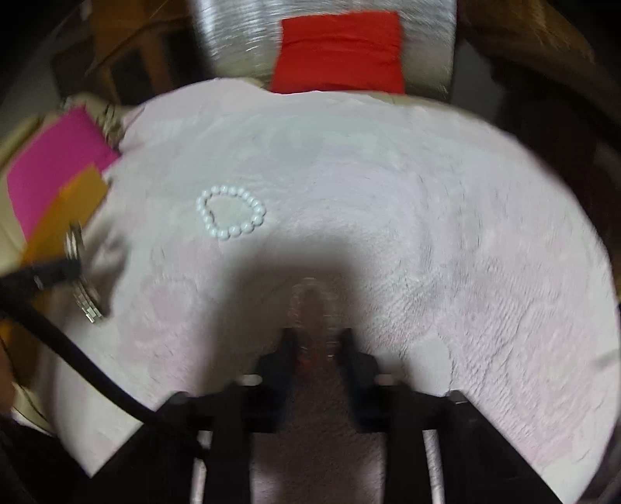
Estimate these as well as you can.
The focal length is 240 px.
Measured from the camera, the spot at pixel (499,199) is 18.2 centimetres away.
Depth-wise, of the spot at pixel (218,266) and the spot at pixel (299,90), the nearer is the spot at pixel (218,266).
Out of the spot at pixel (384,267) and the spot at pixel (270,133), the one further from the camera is the spot at pixel (270,133).
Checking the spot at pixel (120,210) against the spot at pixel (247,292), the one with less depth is the spot at pixel (247,292).
